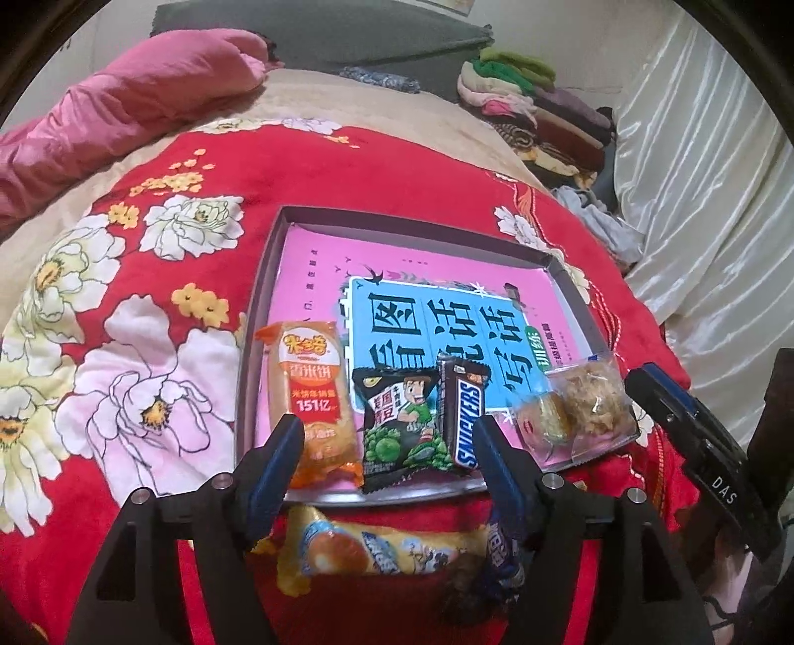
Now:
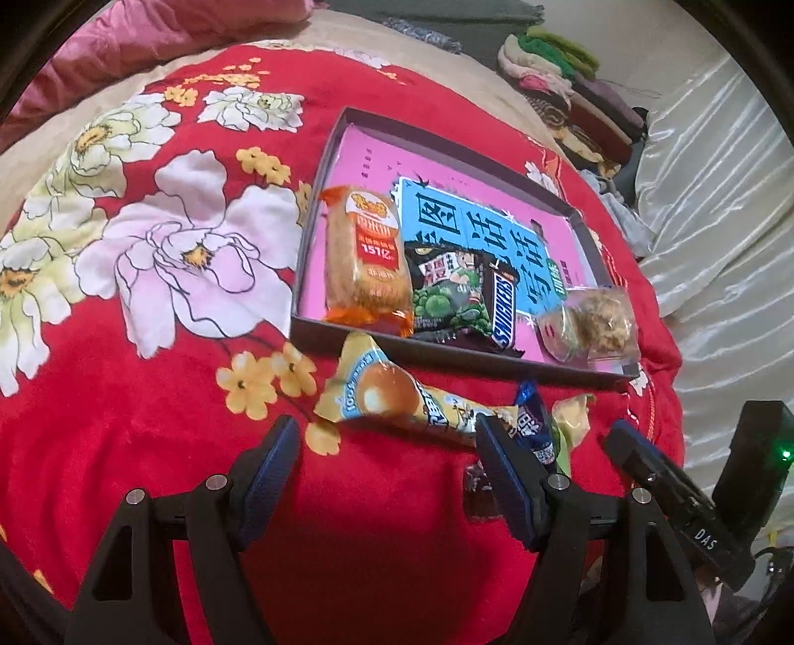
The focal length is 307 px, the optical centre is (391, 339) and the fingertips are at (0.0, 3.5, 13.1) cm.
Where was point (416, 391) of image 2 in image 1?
[366, 551]
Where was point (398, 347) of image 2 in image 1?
[346, 506]
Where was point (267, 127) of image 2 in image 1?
[202, 252]
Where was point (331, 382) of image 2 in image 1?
[284, 550]
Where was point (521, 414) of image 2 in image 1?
[493, 535]
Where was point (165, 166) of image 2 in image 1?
[111, 316]
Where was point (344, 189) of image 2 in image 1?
[277, 328]
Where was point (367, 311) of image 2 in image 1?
[312, 472]
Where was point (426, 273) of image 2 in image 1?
[375, 409]
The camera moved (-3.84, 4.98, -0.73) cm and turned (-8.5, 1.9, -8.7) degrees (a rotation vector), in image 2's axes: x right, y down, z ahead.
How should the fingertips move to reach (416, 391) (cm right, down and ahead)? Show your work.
In image 1: (366, 551)
Lens distortion: too large to triangulate
Estimated depth ≈ 12.9 cm
Right of the camera = (x - centre x) · depth / focal length = (416 - 391) · 12.9 / 307 = 1.1 cm
Down from the camera = (y - centre y) · depth / focal length = (391 - 339) · 12.9 / 307 = 2.2 cm
From the fingertips = (right, down, depth) - fingertips = (1.1, 2.2, 12.9) - (0.0, 3.5, 13.1) = (1.1, -1.3, -0.2) cm
Would closing now pinch that exact spot? maybe
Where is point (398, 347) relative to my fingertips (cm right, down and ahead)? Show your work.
In image 1: (346, 506)
Lens distortion: too large to triangulate
Estimated depth ≈ 14.0 cm
Right of the camera = (x - centre x) · depth / focal length = (398 - 391) · 14.0 / 307 = 0.3 cm
Down from the camera = (y - centre y) · depth / focal length = (347 - 339) · 14.0 / 307 = 0.4 cm
From the fingertips = (right, down, depth) - fingertips = (0.3, 0.4, 14.0) - (0.0, 3.5, 13.1) = (0.3, -3.1, 0.9) cm
Would closing now pinch that exact spot? no
